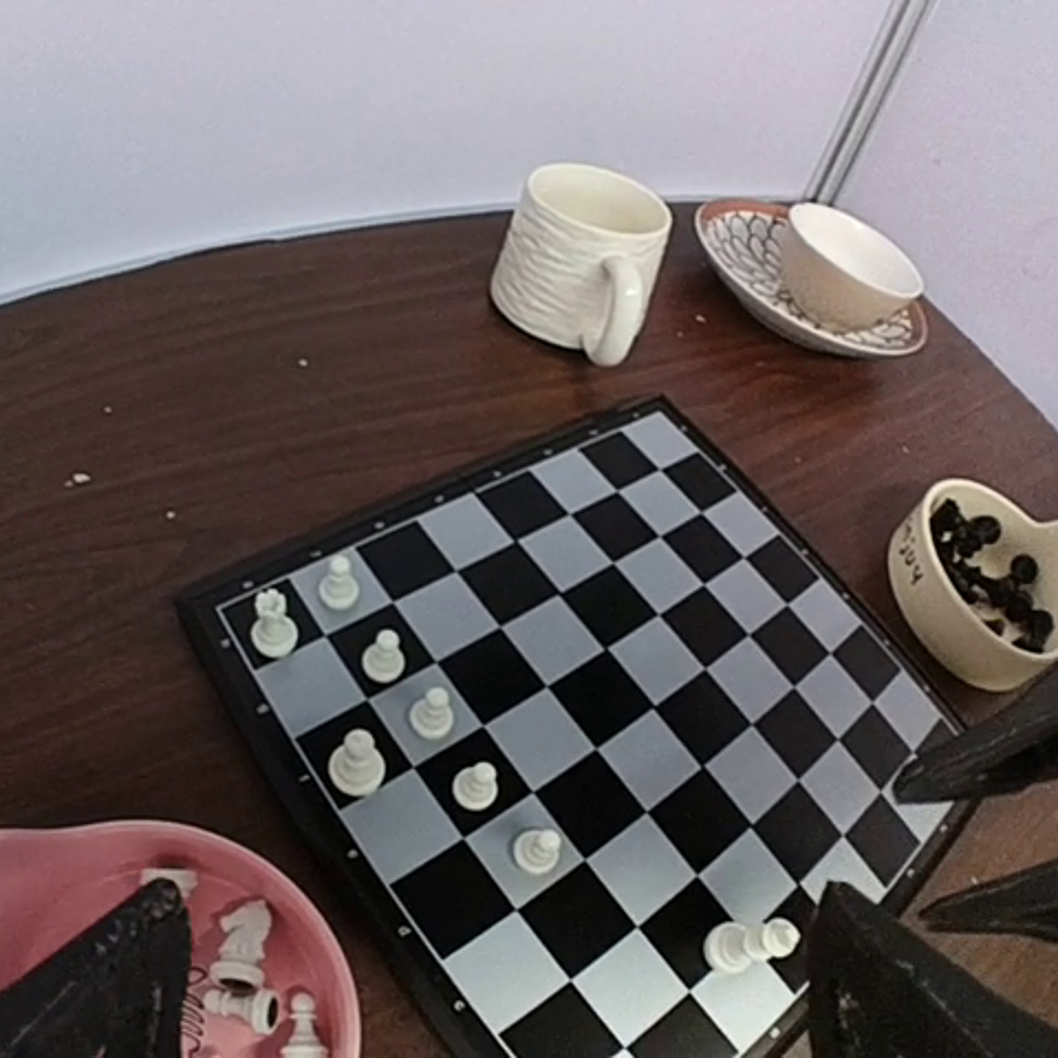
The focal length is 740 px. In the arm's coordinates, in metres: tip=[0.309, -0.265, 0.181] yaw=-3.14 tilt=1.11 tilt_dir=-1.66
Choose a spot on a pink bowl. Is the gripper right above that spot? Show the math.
Pink bowl: pixel (49, 882)
Spot straight below the gripper: (415, 999)
Error right in the image: about -0.124 m
Error up in the image: about 0.019 m
Image right, in the arm's axes = (cos(yaw), sin(yaw)) = (cos(-3.14), sin(-3.14)) = (-1.000, -0.002)
Image up, in the arm's axes = (-sin(yaw), cos(yaw)) = (0.002, -1.000)
Move = error right * image right + error up * image up = -0.124 * (-1.000, -0.002) + 0.019 * (0.002, -1.000) = (0.124, -0.019) m
Goal = tip + move = (0.309, -0.265) + (0.124, -0.019) = (0.433, -0.284) m
Length of the move = sqrt(0.124^2 + (-0.019)^2) = 0.125 m
Lined up (within 0.02 m)? 0.125 >= 0.02, so no
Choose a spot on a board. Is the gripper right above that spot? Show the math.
Board: pixel (677, 693)
Spot straight below the gripper: (415, 999)
Error right in the image: about 0.101 m
Error up in the image: about 0.124 m
Image right, in the arm's axes = (cos(yaw), sin(yaw)) = (cos(-3.14), sin(-3.14)) = (-1.000, -0.002)
Image up, in the arm's axes = (-sin(yaw), cos(yaw)) = (0.002, -1.000)
Move = error right * image right + error up * image up = 0.101 * (-1.000, -0.002) + 0.124 * (0.002, -1.000) = (-0.101, -0.124) m
Goal = tip + move = (0.309, -0.265) + (-0.101, -0.124) = (0.208, -0.389) m
Length of the move = sqrt((-0.101)^2 + (-0.124)^2) = 0.160 m
Lined up (within 0.02 m)? 0.160 >= 0.02, so no
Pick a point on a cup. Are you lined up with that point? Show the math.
Cup: pixel (589, 232)
Spot straight below the gripper: (415, 999)
Error right in the image: about 0.061 m
Error up in the image: about 0.358 m
Image right, in the arm's axes = (cos(yaw), sin(yaw)) = (cos(-3.14), sin(-3.14)) = (-1.000, -0.002)
Image up, in the arm's axes = (-sin(yaw), cos(yaw)) = (0.002, -1.000)
Move = error right * image right + error up * image up = 0.061 * (-1.000, -0.002) + 0.358 * (0.002, -1.000) = (-0.060, -0.358) m
Goal = tip + move = (0.309, -0.265) + (-0.060, -0.358) = (0.249, -0.623) m
Length of the move = sqrt((-0.060)^2 + (-0.358)^2) = 0.363 m
Lined up (within 0.02 m)? 0.363 >= 0.02, so no
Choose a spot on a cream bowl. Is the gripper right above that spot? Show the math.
Cream bowl: pixel (951, 629)
Spot straight below the gripper: (415, 999)
Error right in the image: about 0.268 m
Error up in the image: about 0.167 m
Image right, in the arm's axes = (cos(yaw), sin(yaw)) = (cos(-3.14), sin(-3.14)) = (-1.000, -0.002)
Image up, in the arm's axes = (-sin(yaw), cos(yaw)) = (0.002, -1.000)
Move = error right * image right + error up * image up = 0.268 * (-1.000, -0.002) + 0.167 * (0.002, -1.000) = (-0.268, -0.168) m
Goal = tip + move = (0.309, -0.265) + (-0.268, -0.168) = (0.041, -0.433) m
Length of the move = sqrt((-0.268)^2 + (-0.168)^2) = 0.316 m
Lined up (within 0.02 m)? 0.316 >= 0.02, so no
